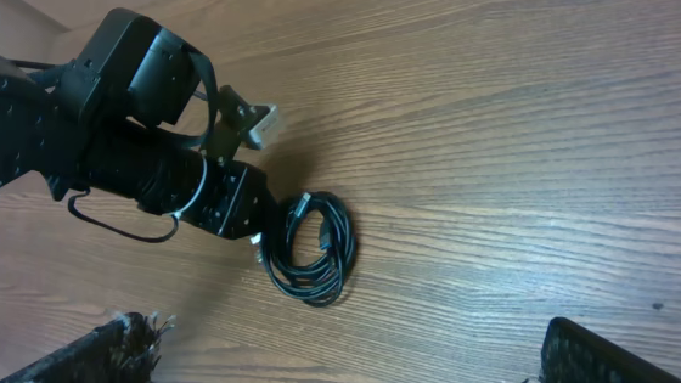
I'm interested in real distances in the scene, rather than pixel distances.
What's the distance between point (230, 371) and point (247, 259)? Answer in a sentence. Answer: The estimated distance from point (247, 259) to point (230, 371) is 12.3 centimeters.
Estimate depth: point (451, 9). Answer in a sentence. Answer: In camera coordinates, point (451, 9) has a depth of 43.0 centimeters.
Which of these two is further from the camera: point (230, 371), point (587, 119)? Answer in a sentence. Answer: Comparing point (230, 371) with point (587, 119), the object at greater depth is point (230, 371).
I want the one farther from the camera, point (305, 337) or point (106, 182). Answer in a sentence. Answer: Of point (305, 337) and point (106, 182), the camera is farther from point (305, 337).
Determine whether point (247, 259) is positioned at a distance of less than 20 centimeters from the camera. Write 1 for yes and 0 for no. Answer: 0
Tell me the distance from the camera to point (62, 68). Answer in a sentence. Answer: The camera is separated from point (62, 68) by 29.1 centimeters.
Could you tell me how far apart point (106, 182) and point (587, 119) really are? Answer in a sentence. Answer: The Euclidean distance from point (106, 182) to point (587, 119) measures 39.3 centimeters.
